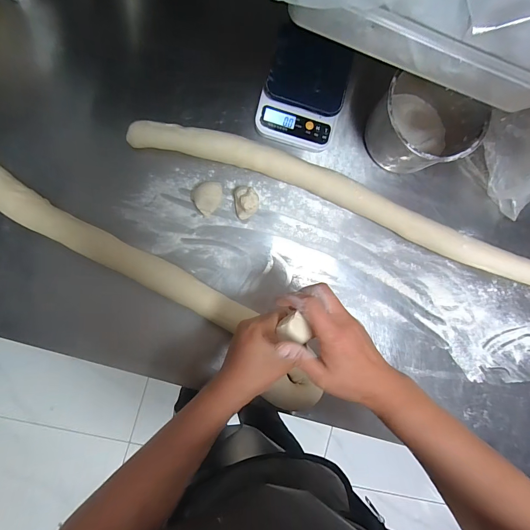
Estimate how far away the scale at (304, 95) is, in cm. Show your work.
Opposite edges: (320, 36), (288, 144)
Actual size: about 18.6 cm
Size in pixels = sqrt((320 - 288)^2 + (144 - 36)^2) = 113 px
Focal length: about 310 px
Distance from the camera = focal length * actual size / size in pixels = 310 * 18.6 / 113 = 51.0 cm
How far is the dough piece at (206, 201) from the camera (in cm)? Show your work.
Opposite edges: (207, 181), (207, 216)
Actual size: about 5.7 cm
Size in pixels = 216 - 181 = 35 px
Distance from the camera = focal length * actual size / size in pixels = 310 * 5.7 / 35 = 50.5 cm
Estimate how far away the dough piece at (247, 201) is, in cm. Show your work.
Opposite edges: (245, 186), (245, 220)
Actual size: about 5.5 cm
Size in pixels = 220 - 186 = 34 px
Distance from the camera = focal length * actual size / size in pixels = 310 * 5.5 / 34 = 50.1 cm
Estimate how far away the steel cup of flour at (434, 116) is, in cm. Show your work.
Opposite edges: (374, 108), (476, 149)
Actual size: about 17.9 cm
Size in pixels = sqrt((476 - 374)^2 + (149 - 108)^2) = 110 px
Distance from the camera = focal length * actual size / size in pixels = 310 * 17.9 / 110 = 50.4 cm
